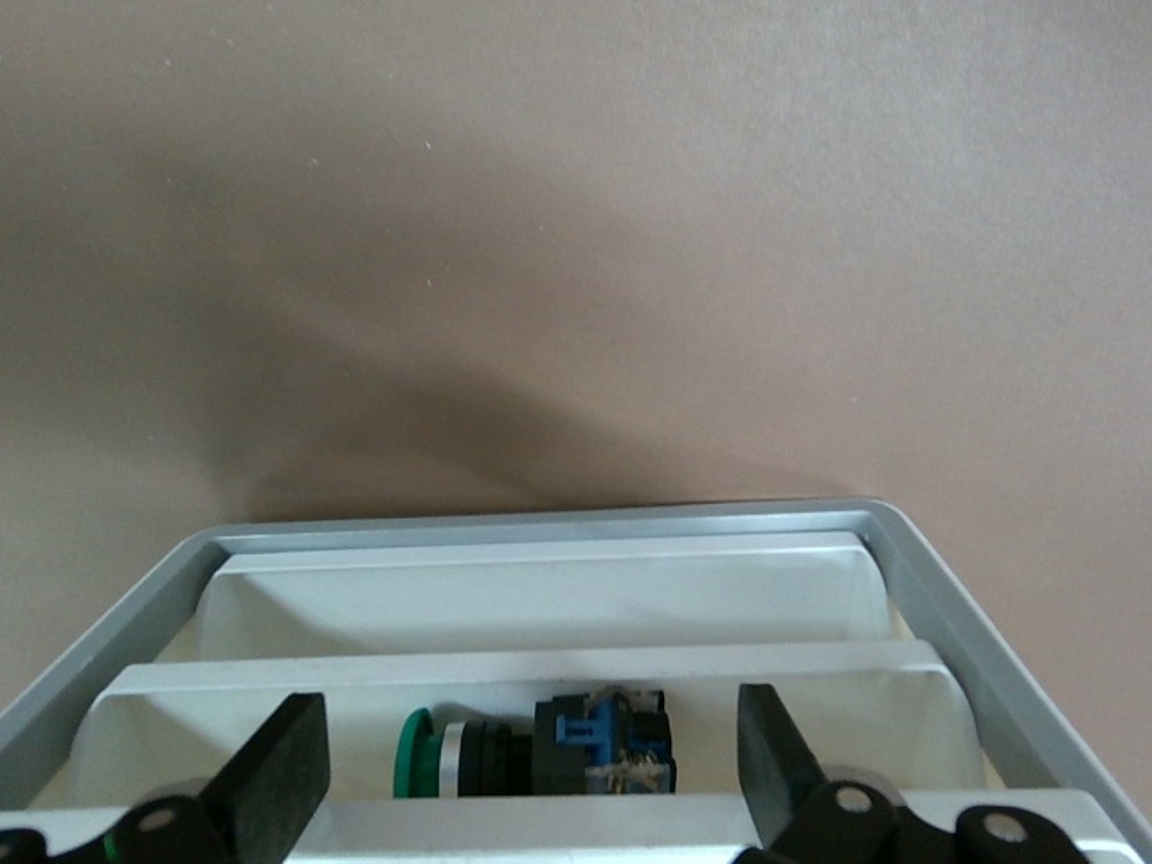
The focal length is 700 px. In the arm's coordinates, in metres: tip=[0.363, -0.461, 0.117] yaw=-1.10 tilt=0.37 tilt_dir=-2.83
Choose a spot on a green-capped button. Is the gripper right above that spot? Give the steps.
Green-capped button: at (533, 756)
Where the gripper would land: (571, 462)
Offset right in the picture ≈ -0.002 m
Offset up in the picture ≈ -0.027 m
Picture right, in the arm's axes = (cos(yaw), sin(yaw)) = (cos(-1.10), sin(-1.10)) = (0.454, -0.891)
Picture up, in the arm's axes = (-sin(yaw), cos(yaw)) = (0.891, 0.454)
Move = offset right × picture right + offset up × picture up = -0.002 × (0.454, -0.891) + (-0.027) × (0.891, 0.454) = (-0.025, -0.010) m
Target = tip + move = (0.363, -0.461) + (-0.025, -0.010) = (0.338, -0.471) m
Distance to move = √((-0.025)² + (-0.010)²) = 0.027 m
Lined up (within 0.02 m)? 0.027 ≥ 0.02, so no
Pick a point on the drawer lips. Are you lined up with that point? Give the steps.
Drawer lips: at (540, 659)
Where the gripper would land: (571, 462)
Offset right in the picture ≈ -0.004 m
Offset up in the picture ≈ -0.021 m
Picture right, in the arm's axes = (cos(yaw), sin(yaw)) = (cos(-1.10), sin(-1.10)) = (0.454, -0.891)
Picture up, in the arm's axes = (-sin(yaw), cos(yaw)) = (0.891, 0.454)
Move = offset right × picture right + offset up × picture up = -0.004 × (0.454, -0.891) + (-0.021) × (0.891, 0.454) = (-0.021, -0.006) m
Target = tip + move = (0.363, -0.461) + (-0.021, -0.006) = (0.342, -0.467) m
Distance to move = √((-0.021)² + (-0.006)²) = 0.022 m
Lined up (within 0.02 m)? 0.022 ≥ 0.02, so no
